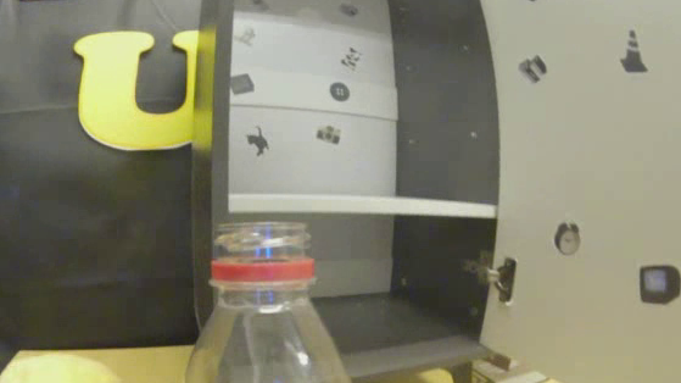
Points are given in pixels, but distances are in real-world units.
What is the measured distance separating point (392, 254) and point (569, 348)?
1.341 ft

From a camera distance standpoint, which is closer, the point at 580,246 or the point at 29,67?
the point at 580,246

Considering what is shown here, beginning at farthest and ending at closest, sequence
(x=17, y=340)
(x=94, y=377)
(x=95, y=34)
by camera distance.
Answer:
1. (x=95, y=34)
2. (x=17, y=340)
3. (x=94, y=377)

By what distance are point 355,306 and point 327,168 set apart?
0.905 feet

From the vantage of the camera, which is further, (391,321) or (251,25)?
(251,25)

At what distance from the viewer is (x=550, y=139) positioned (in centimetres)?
42.1

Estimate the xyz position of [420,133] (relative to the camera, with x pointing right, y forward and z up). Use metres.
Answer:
(0.145, 0.688, 0.122)

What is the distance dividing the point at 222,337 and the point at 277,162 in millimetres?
573

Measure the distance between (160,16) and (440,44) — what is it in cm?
59.6

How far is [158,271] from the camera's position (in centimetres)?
68.0

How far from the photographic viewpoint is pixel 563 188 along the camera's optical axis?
15.71 inches

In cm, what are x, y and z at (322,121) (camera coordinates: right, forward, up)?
(-2.9, 69.7, 14.5)

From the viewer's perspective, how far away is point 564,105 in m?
0.398

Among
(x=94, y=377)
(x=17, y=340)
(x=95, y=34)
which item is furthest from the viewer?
(x=95, y=34)

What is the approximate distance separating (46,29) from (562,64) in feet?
3.069

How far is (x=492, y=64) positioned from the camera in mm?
516

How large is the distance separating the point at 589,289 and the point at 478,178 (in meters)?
0.251

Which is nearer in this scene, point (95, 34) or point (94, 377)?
point (94, 377)

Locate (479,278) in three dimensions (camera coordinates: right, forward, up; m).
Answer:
(0.200, 0.515, -0.128)

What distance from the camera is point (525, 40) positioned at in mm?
446

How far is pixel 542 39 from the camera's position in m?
0.419

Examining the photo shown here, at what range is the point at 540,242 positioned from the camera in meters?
0.423

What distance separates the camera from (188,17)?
0.776 metres
